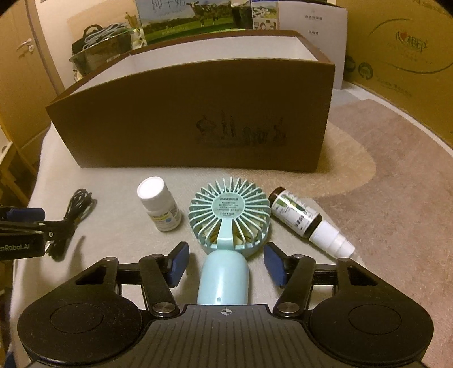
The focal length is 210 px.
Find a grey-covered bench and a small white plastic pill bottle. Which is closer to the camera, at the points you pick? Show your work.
Grey-covered bench: pixel (113, 181), depth ≈ 24.3 cm
Small white plastic pill bottle: pixel (158, 204), depth ≈ 16.1 cm
Depths: 16.1 < 24.3
Closer to the camera: small white plastic pill bottle
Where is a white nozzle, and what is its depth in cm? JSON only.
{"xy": [327, 237], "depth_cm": 14.7}
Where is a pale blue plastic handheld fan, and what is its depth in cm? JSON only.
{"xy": [226, 224], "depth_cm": 14.6}
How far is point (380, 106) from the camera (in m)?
0.303
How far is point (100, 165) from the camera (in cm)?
26.2
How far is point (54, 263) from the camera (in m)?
0.173
